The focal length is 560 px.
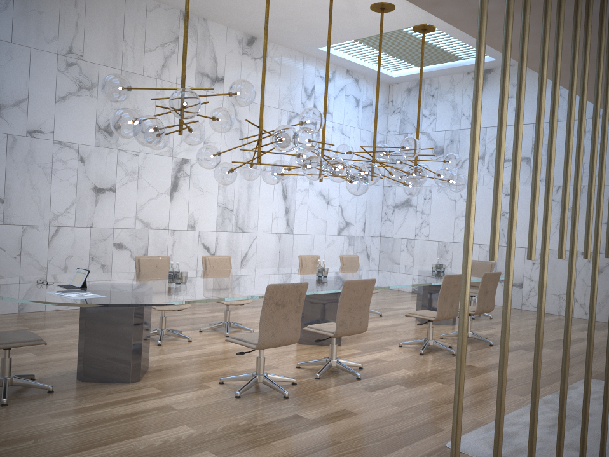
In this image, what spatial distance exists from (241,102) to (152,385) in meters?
2.93

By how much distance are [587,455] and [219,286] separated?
3.47m

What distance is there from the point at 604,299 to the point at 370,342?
18.0 feet

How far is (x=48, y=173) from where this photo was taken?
8175 mm

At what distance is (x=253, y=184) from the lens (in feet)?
35.9

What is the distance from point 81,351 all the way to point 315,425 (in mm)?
2235

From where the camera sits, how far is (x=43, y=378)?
198 inches

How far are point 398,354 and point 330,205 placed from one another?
6.16 meters

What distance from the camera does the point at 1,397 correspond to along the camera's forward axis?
170 inches

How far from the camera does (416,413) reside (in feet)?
15.3

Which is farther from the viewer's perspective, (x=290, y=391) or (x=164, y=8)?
(x=164, y=8)

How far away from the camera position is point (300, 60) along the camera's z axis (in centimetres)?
1167

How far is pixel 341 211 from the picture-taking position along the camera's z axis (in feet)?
42.1

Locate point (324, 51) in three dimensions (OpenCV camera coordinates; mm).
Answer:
(407, -3598, 11498)

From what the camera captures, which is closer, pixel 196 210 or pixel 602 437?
pixel 602 437

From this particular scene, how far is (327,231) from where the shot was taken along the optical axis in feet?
41.1

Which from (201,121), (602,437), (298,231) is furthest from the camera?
(298,231)

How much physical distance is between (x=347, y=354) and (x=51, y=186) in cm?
495

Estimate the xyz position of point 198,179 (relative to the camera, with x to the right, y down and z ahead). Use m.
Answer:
(-1.88, -0.87, 10.03)

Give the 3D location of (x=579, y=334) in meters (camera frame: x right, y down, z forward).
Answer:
(4.35, 1.67, 8.94)

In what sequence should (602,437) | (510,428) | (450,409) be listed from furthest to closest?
(450,409)
(510,428)
(602,437)

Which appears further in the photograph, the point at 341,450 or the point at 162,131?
the point at 162,131

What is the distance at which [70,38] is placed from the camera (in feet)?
27.2
